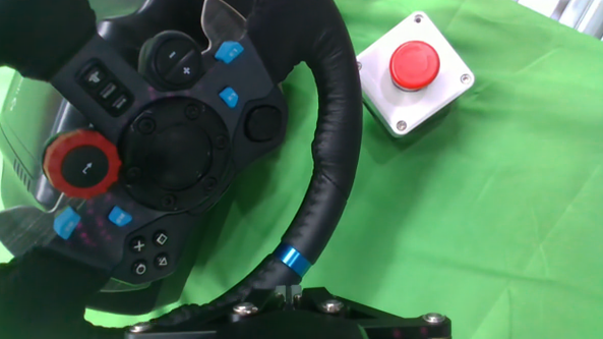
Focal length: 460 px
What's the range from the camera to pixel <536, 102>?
40.5 cm

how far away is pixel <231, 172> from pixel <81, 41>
11.9 cm

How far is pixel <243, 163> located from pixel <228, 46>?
7.9 cm

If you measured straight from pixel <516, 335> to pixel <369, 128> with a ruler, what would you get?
22.1 cm

